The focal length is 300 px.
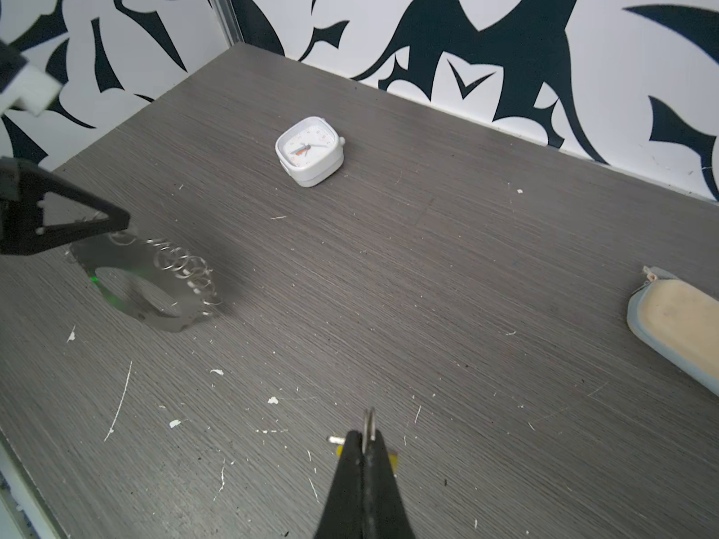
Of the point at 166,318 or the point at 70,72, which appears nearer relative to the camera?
the point at 166,318

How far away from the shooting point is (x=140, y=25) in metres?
0.628

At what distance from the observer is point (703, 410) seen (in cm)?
28.8

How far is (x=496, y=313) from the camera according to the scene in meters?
0.353

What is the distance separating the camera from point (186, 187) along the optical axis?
1.648ft

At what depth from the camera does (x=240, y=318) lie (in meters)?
0.376

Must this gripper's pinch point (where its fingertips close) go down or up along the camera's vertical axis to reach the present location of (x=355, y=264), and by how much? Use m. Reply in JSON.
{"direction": "up", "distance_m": 0.057}

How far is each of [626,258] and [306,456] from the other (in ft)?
1.439

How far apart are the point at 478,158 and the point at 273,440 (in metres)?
0.465

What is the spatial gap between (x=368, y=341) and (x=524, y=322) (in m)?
0.182

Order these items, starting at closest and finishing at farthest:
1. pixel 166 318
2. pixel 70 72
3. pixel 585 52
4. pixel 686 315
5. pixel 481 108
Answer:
pixel 686 315, pixel 166 318, pixel 585 52, pixel 481 108, pixel 70 72

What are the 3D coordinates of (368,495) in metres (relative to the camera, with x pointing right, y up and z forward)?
(0.002, -0.048, 0.068)

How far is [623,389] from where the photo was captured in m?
0.302

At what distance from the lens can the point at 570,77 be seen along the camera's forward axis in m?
0.437

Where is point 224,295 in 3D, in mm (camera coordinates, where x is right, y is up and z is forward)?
(-176, -32, 394)

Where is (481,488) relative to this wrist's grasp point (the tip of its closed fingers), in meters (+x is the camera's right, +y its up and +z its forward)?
(0.112, -0.136, 0.178)

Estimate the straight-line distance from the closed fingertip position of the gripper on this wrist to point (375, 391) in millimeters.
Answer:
238

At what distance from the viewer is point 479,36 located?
1.541ft

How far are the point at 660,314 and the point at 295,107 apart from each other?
617 mm

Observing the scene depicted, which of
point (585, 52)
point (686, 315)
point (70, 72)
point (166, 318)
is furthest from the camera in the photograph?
point (70, 72)

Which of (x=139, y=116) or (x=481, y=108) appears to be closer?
(x=481, y=108)

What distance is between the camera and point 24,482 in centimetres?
30.7

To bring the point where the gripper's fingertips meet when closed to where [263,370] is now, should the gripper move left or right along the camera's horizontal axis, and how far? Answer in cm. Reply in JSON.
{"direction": "left", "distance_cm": 10.9}

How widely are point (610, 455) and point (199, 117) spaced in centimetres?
77.5

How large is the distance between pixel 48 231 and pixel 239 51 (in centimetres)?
63.9

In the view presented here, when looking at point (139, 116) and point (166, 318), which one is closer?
point (166, 318)

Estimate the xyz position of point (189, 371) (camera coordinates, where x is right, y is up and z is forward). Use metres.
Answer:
(-0.196, -0.110, 0.349)
